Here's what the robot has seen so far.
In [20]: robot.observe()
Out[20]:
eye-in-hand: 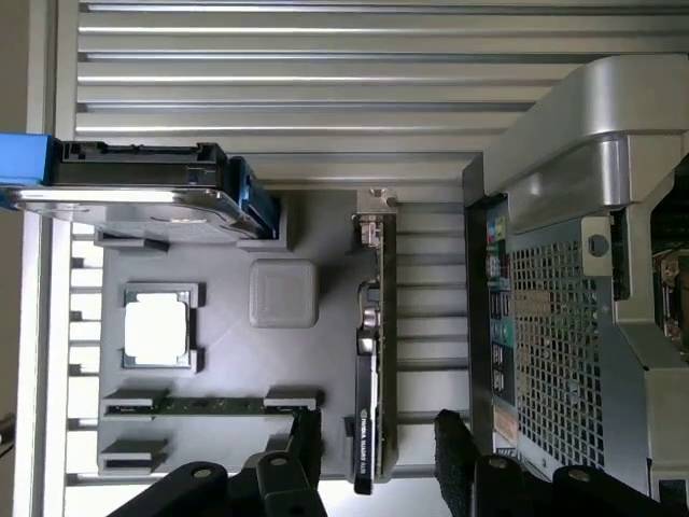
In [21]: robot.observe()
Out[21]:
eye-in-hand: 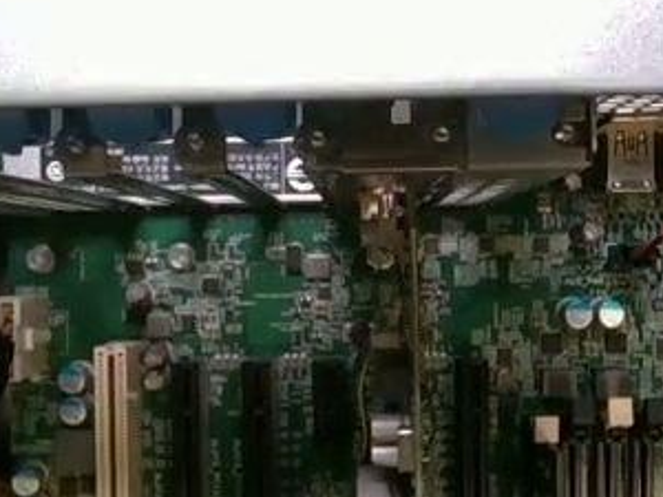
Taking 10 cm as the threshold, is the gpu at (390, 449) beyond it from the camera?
Yes.
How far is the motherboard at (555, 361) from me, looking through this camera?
25.4 cm.
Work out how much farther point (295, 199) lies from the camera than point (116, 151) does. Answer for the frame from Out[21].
9.9 cm.
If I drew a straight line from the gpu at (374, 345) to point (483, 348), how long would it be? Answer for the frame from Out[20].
10.8 cm.
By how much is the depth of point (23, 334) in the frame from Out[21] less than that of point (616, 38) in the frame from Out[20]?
10.3 cm.
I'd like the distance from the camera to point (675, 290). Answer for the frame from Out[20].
30.4 cm.
